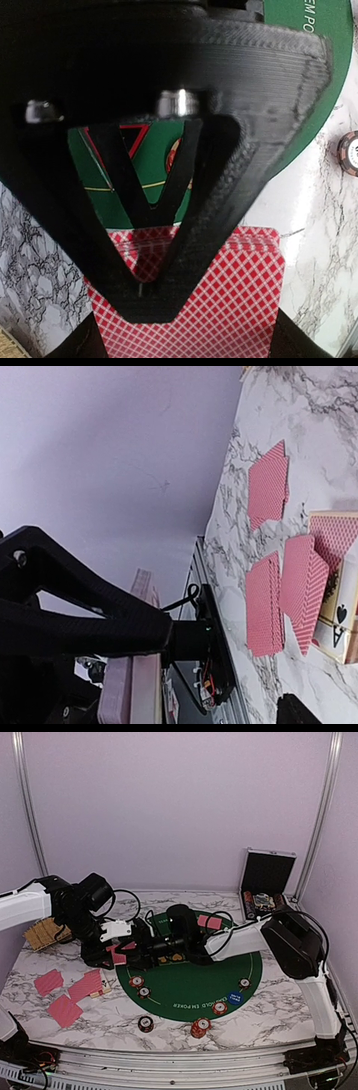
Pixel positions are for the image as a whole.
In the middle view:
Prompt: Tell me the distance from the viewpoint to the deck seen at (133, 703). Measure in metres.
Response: 0.079 m

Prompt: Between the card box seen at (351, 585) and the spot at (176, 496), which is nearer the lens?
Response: the card box seen at (351, 585)

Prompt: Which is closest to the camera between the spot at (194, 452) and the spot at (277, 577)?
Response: the spot at (277, 577)

